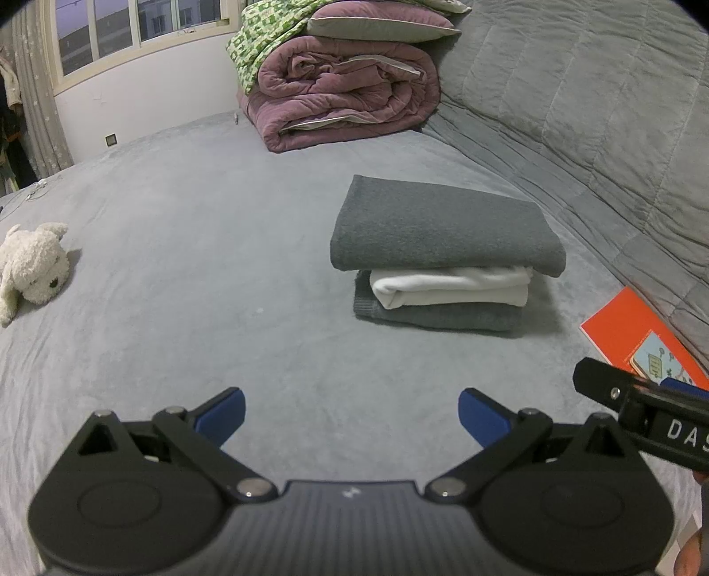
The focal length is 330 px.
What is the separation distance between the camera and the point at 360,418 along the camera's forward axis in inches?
11.52

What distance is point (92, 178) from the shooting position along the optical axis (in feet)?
2.604

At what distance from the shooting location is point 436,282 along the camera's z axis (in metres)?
0.318

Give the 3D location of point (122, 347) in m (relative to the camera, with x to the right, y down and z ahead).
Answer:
(-0.286, 0.044, 0.342)

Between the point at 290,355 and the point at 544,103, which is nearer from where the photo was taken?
the point at 290,355

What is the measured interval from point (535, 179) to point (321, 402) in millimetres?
557

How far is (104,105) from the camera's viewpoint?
1.443 meters

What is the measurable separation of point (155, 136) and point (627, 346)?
5.019 feet

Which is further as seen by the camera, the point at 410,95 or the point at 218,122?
the point at 218,122

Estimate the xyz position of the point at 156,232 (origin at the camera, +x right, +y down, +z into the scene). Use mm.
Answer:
(-351, -143, 513)

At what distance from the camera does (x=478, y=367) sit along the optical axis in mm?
325

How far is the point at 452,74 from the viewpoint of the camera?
659 mm

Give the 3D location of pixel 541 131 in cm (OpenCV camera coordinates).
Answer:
(37.0, -35.1, 49.9)

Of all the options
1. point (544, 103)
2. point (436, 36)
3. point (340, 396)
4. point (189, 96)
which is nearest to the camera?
point (340, 396)

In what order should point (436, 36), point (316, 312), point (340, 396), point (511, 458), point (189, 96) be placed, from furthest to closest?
point (189, 96) → point (436, 36) → point (316, 312) → point (340, 396) → point (511, 458)

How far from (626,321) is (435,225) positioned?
12.11 inches

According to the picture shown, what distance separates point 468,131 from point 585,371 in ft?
2.419

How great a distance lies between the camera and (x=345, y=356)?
0.340 m

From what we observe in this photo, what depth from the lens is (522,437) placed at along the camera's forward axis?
0.075 metres

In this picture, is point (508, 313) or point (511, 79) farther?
point (511, 79)

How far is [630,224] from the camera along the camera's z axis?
0.382 metres

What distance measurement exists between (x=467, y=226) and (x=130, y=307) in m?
0.436

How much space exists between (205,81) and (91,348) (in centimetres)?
213.9
